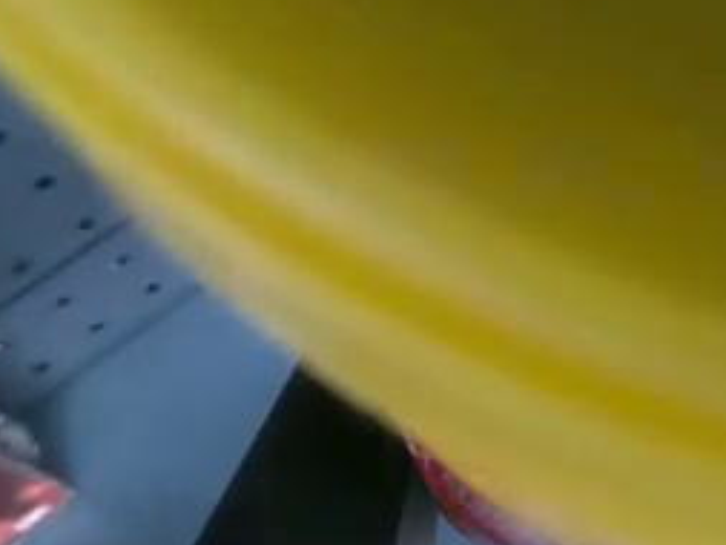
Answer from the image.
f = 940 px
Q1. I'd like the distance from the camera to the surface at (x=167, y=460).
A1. approx. 14.7 inches

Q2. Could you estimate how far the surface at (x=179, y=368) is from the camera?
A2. approx. 15.4 inches

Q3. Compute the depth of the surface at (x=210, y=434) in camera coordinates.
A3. approx. 14.7 inches

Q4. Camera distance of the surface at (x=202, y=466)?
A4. approx. 14.5 inches

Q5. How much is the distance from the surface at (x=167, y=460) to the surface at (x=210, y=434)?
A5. approx. 0.7 inches

